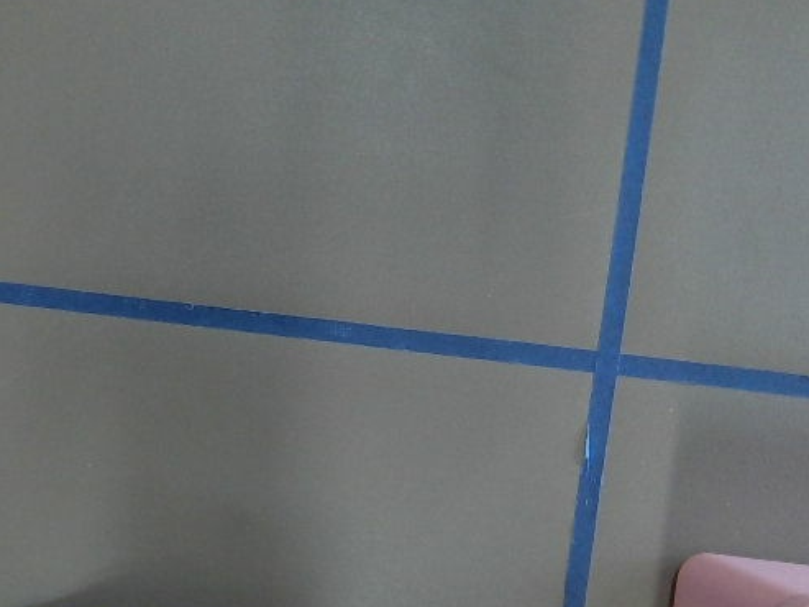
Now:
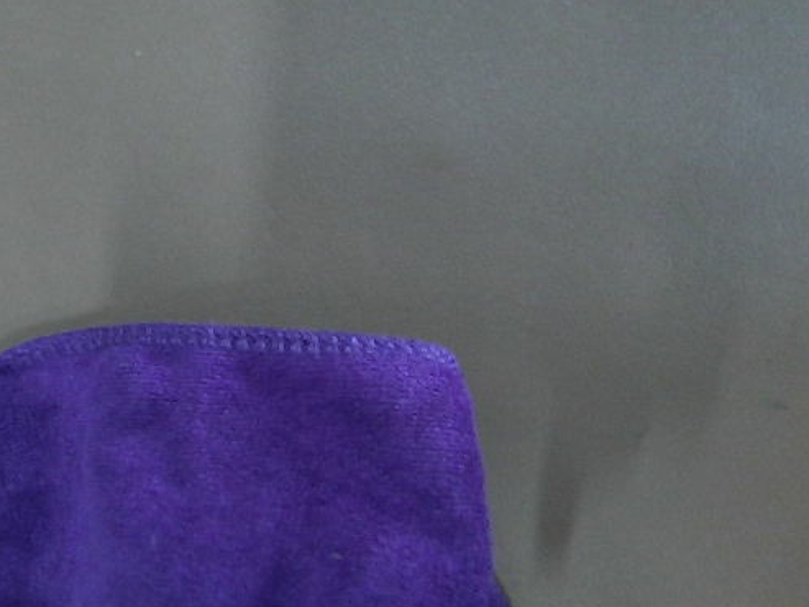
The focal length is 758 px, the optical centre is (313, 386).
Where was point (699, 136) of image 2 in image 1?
[374, 508]
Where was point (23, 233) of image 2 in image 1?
[23, 556]
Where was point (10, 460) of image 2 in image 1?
out of view
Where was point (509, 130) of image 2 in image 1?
[279, 504]
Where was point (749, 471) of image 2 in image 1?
out of view
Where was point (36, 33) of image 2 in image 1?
[34, 454]
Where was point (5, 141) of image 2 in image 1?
[15, 508]
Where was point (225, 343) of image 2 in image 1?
out of view
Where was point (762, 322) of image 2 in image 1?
[416, 601]
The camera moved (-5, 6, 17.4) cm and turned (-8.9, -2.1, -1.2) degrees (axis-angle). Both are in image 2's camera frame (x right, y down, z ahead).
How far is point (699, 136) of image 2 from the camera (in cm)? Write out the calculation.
In image 1: (374, 508)
Lens distortion: small
With the camera's turn undone = (374, 508) rotated by (8.9, 2.1, 1.2) degrees = (400, 391)
Disparity in x = 400 - 699 = -299 px
Pixels from centre = 400 - 313 = 87 px
Depth = (focal length × move right - pixels from centre × move ahead) / disparity = (758 × (-5) - 87 × 17.4) / (-299) = (-3790 - 1513.8) / (-299) = -5303.8 / (-299) = 17.7 cm
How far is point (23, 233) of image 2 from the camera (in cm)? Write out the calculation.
In image 1: (23, 556)
Lens distortion: small
With the camera's turn undone = (23, 556) rotated by (8.9, 2.1, 1.2) degrees = (58, 429)
Disparity in y = 429 - 233 = 196 px
Pixels from centre = 429 - 386 = 43 px
Depth = (focal length × move down - pixels from centre × move ahead) / disparity = (758 × 6 - 43 × 17.4) / 196 = (4548 - 748.2) / 196 = 3799.8 / 196 = 19.4 cm
